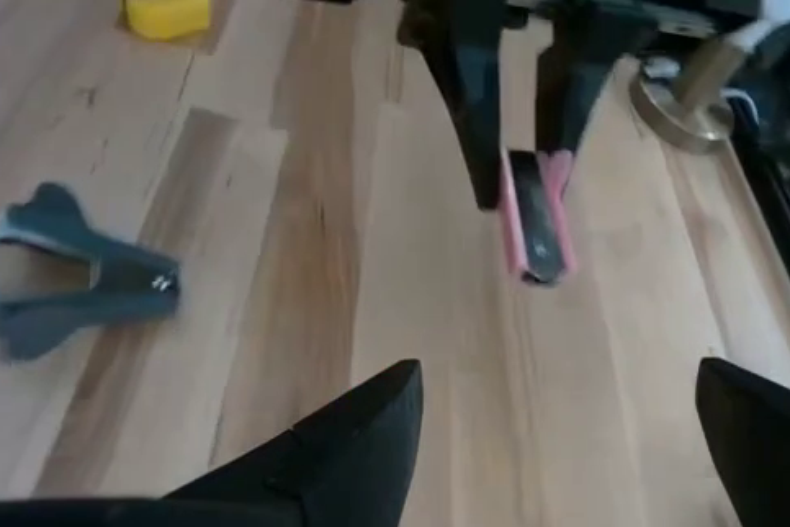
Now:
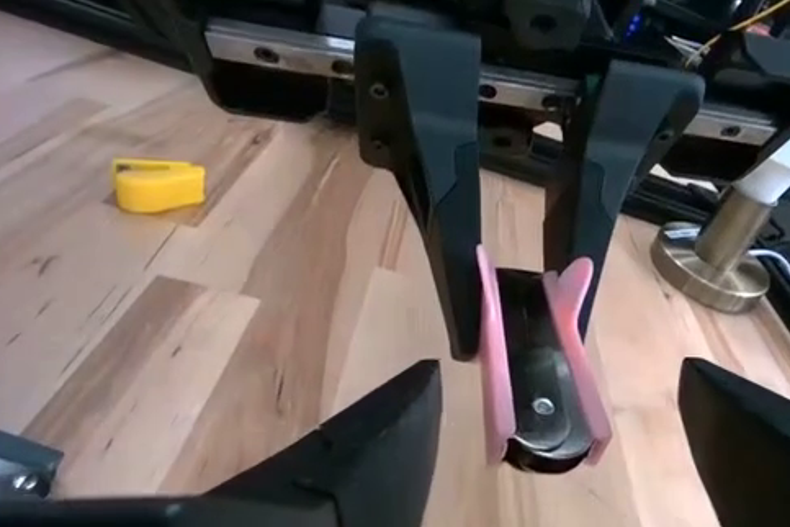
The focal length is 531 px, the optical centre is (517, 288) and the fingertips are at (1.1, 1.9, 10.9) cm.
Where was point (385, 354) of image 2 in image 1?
[402, 182]
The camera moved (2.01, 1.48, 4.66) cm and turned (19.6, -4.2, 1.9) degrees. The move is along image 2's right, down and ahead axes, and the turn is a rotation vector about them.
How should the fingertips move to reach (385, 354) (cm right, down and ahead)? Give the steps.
Same point in image 1: (402, 182)
Lens distortion: small
With the camera's turn undone = (402, 182) rotated by (-19.6, 4.2, -1.9) degrees = (443, 369)
Shift in x = 443 - 385 = 58 px
Pixels from centre = 443 - 517 = -74 px
Depth = (focal length · move right - pixels from centre · move ahead) / shift = (531 · 2.01 - (-74) · 4.66) / 58 = (1067.31 - (-344.84)) / 58 = 1412.15 / 58 = 24.3 cm
Right of the camera = (x - centre x) · depth / focal length = (385 - 517) · 24.3 / 531 = -6.0 cm
Down from the camera = (y - centre y) · depth / focal length = (354 - 288) · 24.3 / 531 = 3.0 cm
Offset = (right, down, depth) - fingertips = (-6.0, 3.0, 24.3) - (1.1, 1.9, 10.9) = (-7.1, 1.1, 13.4) cm
Would the fingertips close on that exact spot? no
